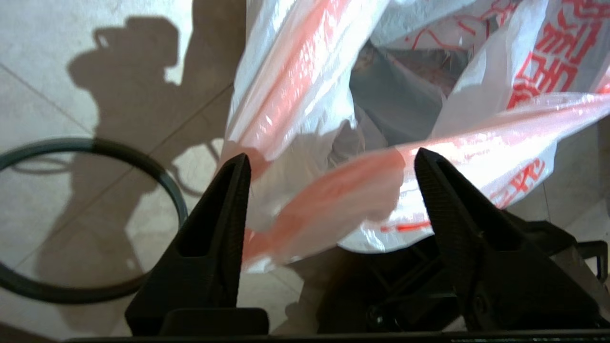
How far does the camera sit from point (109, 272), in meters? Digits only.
0.465
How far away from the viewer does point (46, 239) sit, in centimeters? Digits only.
41.3
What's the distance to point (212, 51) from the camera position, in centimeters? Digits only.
38.5
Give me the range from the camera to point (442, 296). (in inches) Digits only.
15.5
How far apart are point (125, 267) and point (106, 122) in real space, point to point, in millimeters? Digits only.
225
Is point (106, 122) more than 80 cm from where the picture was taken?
No.
